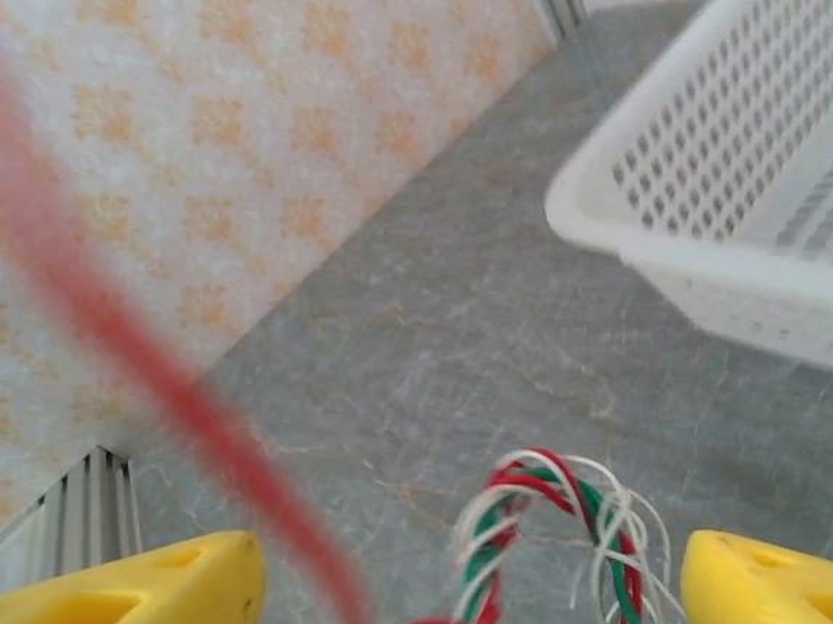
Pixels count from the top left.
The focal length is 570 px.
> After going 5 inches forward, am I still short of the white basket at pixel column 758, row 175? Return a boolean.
True
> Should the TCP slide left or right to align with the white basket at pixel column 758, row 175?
Right
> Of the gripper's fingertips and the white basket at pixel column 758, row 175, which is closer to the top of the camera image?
The white basket at pixel column 758, row 175
